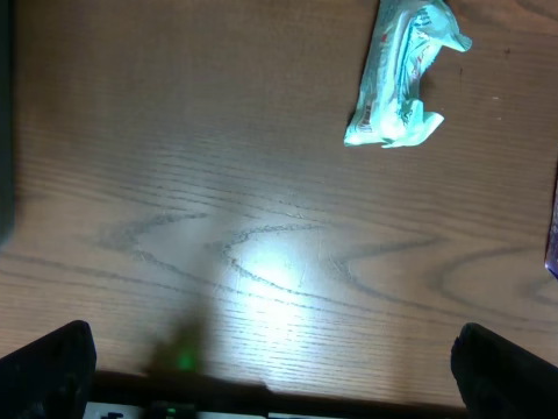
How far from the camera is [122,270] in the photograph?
35.5 cm

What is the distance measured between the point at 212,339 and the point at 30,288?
18.4 centimetres

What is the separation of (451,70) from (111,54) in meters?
0.27

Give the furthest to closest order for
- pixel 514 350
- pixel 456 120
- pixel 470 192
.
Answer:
pixel 470 192, pixel 456 120, pixel 514 350

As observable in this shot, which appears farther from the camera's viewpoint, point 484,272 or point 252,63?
point 484,272

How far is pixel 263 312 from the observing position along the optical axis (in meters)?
0.38

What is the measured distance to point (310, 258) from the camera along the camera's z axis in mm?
356

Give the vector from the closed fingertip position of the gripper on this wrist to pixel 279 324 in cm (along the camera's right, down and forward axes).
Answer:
(0.3, 8.1, 28.5)

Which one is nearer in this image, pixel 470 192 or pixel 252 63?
pixel 252 63

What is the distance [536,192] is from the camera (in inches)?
13.38

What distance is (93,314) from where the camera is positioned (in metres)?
0.37

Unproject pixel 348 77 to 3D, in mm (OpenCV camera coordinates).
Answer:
(55, -106, 303)

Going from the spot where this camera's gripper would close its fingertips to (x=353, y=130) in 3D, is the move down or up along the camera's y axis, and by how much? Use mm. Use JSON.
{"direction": "up", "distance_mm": 97}

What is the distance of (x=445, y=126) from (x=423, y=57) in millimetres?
67

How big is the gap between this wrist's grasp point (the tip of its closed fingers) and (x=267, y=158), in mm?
241

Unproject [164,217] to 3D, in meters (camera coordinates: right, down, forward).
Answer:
(-0.103, 0.007, 0.338)

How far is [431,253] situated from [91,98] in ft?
1.08

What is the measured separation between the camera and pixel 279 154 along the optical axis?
322 mm

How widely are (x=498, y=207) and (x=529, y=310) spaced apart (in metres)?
0.12

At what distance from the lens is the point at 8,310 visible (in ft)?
1.20

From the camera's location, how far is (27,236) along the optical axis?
1.120 feet

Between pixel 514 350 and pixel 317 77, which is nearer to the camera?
pixel 514 350

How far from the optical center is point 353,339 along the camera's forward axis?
38.8 centimetres

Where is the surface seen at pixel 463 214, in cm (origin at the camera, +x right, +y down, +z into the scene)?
(16.7, 0.5, 34.5)

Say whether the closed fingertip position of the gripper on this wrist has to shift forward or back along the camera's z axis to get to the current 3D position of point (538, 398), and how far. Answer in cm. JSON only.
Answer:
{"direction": "back", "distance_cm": 2.8}

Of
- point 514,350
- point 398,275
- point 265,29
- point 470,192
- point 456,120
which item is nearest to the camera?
point 514,350

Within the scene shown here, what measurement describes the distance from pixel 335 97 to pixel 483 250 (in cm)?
20.3
